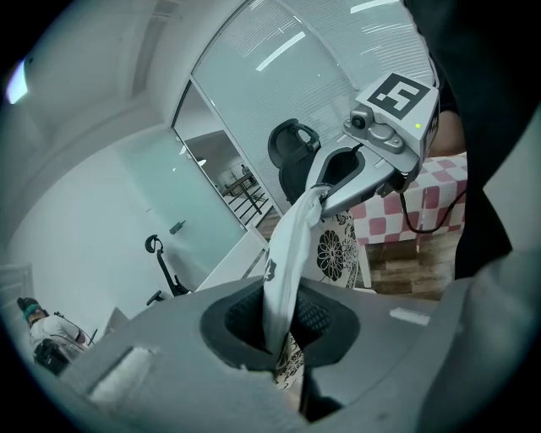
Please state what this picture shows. The picture is a wide-angle view of a gripper holding a white piece of fabric in an indoor room, with a second gripper device also grasping the fabric.
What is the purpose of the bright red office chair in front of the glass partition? The office chair in front of the glass partition is black, not red.
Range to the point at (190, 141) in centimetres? ~193cm
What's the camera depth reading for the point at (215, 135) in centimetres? ~248cm
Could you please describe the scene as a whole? Two grey gripper devices with black fingertips hold a strip of white fabric between them in a room with pale walls and glass partitions. A black office chair stands in the background, and a pink and white checked covering is visible on the right. A person is partly visible at the lower left.
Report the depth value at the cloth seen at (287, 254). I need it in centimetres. ~9cm
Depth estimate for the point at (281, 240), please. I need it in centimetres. ~10cm
